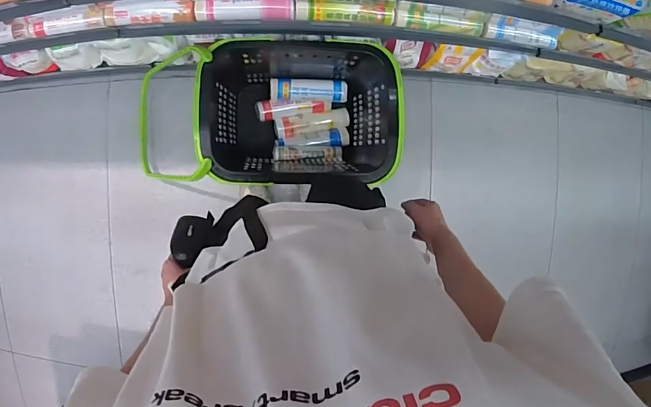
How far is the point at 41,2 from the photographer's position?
67.4 cm

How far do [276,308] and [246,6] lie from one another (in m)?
0.83

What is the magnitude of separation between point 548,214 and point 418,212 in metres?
1.23

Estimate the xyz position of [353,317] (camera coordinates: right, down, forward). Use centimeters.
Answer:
(2.2, 8.4, 30.1)

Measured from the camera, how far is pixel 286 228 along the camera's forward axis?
56.4 centimetres

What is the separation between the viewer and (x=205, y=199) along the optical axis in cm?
158.3

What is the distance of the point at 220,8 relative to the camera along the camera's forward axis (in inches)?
36.86

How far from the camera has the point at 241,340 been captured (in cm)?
32.7

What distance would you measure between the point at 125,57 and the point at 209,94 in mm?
427

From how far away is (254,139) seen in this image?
55.09 inches

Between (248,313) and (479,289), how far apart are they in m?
0.31

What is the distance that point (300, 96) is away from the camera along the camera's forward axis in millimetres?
1341

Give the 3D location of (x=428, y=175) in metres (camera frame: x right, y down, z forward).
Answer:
(0.390, -0.101, 1.543)

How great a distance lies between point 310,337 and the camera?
1.010 feet

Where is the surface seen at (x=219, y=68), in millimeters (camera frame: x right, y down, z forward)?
(-269, -351, 1019)

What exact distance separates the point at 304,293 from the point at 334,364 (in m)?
0.10

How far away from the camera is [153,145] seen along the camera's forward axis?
56.64 inches
